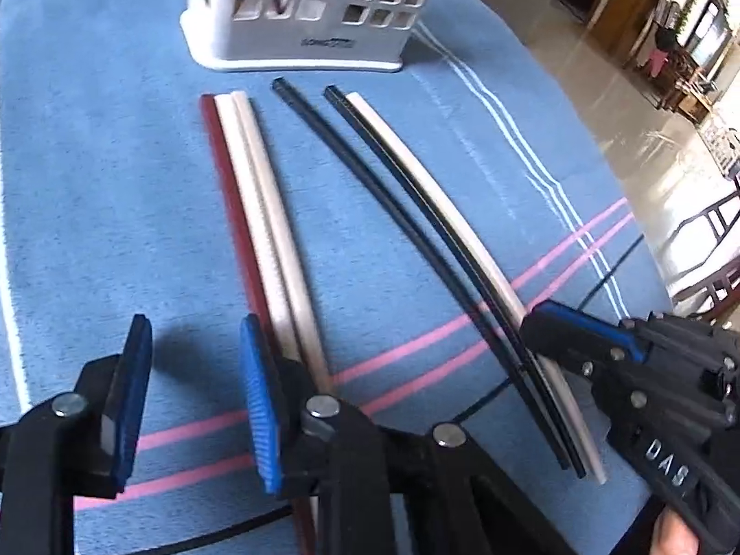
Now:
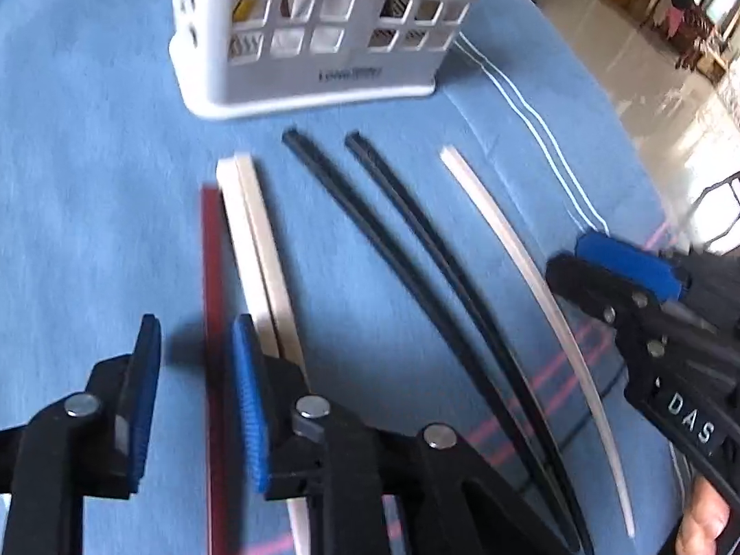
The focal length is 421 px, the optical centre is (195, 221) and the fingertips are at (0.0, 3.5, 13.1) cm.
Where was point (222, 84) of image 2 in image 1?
[226, 39]
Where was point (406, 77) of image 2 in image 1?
[376, 53]
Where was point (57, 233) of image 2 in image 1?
[85, 135]
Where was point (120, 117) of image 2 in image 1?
[141, 64]
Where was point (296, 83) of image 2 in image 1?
[285, 46]
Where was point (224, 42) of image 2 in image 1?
[231, 2]
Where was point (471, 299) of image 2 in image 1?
[451, 235]
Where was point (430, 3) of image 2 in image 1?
out of view
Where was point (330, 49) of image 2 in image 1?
[313, 17]
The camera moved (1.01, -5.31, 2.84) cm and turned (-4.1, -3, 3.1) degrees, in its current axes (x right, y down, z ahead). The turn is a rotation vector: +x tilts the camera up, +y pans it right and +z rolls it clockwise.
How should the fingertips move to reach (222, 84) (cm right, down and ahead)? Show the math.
In image 1: (226, 39)
Lens distortion: too large to triangulate
Depth ≈ 16.7 cm
Right of the camera ≈ 1.1 cm
Down from the camera ≈ -5.6 cm
From the fingertips = (right, down, depth) - fingertips = (1.1, -5.6, 16.7) - (0.0, 3.5, 13.1) = (1.1, -9.1, 3.6) cm
Between the fingers? no
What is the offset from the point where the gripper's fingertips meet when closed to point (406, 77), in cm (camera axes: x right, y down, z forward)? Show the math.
In image 1: (376, 53)
Lens distortion: too large to triangulate
Depth ≈ 18.3 cm
Right of the camera ≈ 10.6 cm
Down from the camera ≈ -7.2 cm
From the fingertips = (right, down, depth) - fingertips = (10.6, -7.2, 18.3) - (0.0, 3.5, 13.1) = (10.6, -10.7, 5.2) cm
Between the fingers? no
